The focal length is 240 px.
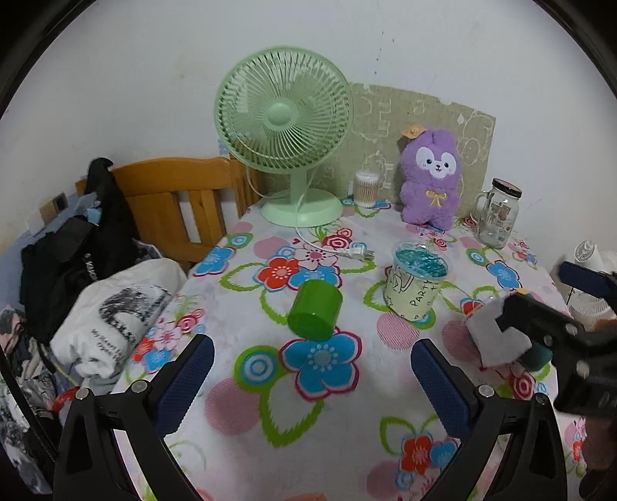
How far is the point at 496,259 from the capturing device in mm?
376

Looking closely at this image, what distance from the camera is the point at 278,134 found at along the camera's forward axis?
1.005ft

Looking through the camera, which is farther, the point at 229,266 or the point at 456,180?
the point at 456,180

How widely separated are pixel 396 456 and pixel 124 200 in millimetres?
985

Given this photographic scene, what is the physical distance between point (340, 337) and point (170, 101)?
0.724 m

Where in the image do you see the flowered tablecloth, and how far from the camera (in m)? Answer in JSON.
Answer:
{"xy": [247, 409], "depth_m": 0.189}

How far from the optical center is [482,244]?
416 millimetres

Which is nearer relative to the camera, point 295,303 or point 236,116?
point 295,303

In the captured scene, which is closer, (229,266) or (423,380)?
(423,380)

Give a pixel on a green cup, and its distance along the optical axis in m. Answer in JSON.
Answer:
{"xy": [315, 313], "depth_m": 0.226}

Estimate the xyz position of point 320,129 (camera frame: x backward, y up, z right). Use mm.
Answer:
(-309, 208, 14)

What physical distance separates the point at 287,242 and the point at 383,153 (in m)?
0.314

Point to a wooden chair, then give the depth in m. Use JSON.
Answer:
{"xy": [168, 177], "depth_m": 0.571}

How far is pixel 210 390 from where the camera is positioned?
200 millimetres

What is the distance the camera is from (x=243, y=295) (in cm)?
30.7

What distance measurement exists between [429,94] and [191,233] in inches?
31.55

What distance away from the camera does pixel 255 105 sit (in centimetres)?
28.1

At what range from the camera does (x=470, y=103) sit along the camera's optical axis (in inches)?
13.69

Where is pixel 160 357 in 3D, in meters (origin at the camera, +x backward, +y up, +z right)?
(-0.223, -0.104, -0.176)

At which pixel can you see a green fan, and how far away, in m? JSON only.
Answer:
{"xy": [285, 127], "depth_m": 0.299}

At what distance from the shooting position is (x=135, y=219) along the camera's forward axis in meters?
0.701
